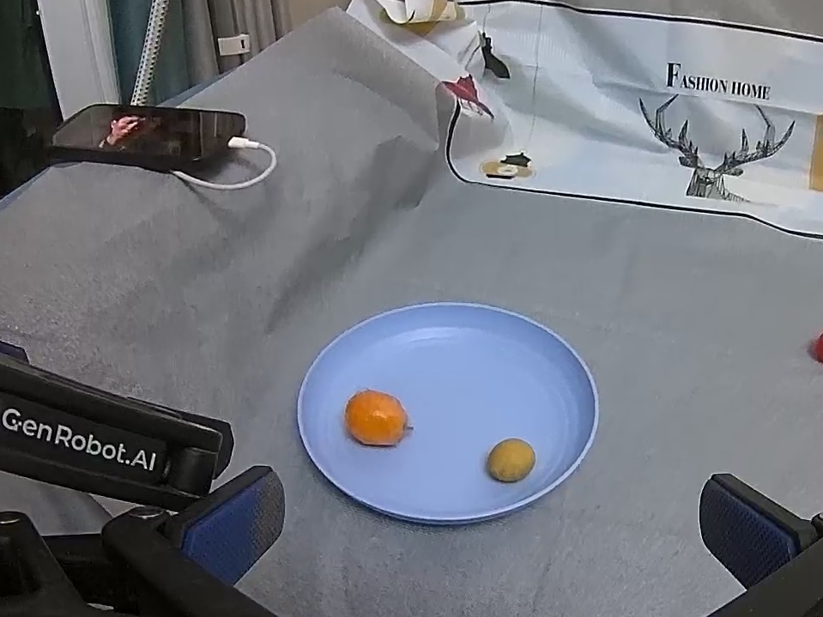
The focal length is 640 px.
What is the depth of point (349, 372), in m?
0.45
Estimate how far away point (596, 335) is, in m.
0.51
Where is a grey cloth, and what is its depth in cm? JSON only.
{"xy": [669, 281], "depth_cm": 57.2}
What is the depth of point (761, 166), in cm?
71.4
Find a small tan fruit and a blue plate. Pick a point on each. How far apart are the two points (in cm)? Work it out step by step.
Small tan fruit: pixel (509, 460), depth ≈ 38.6 cm
Blue plate: pixel (549, 366), depth ≈ 46.0 cm
Difference in the image plane ≈ 6.1 cm
Depth difference = 46.0 - 38.6 = 7.4 cm
Straight-line distance = sqrt(difference in the image plane^2 + depth difference^2) = sqrt(6.1^2 + 7.4^2) = 9.6 cm
